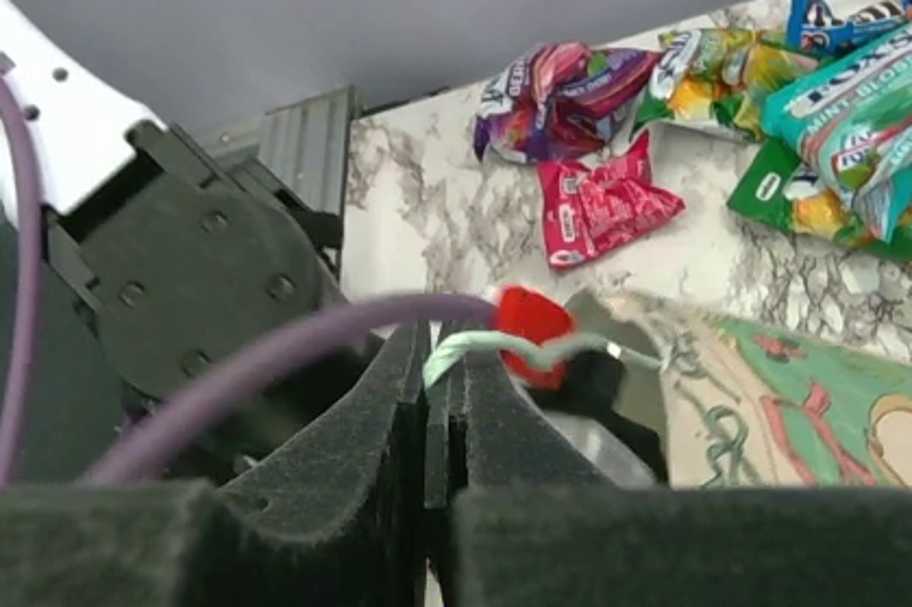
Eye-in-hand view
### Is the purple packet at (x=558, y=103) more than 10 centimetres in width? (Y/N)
N.

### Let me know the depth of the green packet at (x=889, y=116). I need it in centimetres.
49.7 centimetres.

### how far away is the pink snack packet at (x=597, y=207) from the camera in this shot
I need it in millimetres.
602 millimetres.

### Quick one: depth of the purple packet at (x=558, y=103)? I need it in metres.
0.629 metres.

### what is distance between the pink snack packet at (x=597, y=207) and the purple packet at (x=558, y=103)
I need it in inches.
3.4 inches.

